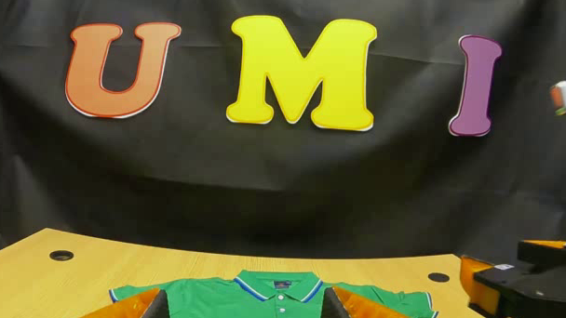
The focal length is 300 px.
The camera depth at the point at column 60, row 120 is 58.7 centimeters.
The camera depth at the point at column 331, row 89 is 62.5 centimeters.
From the lens, the point at column 36, row 192 is about 61.8 centimeters away.
